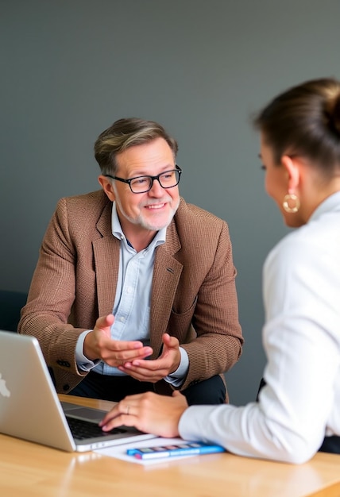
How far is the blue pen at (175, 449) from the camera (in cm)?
211.6
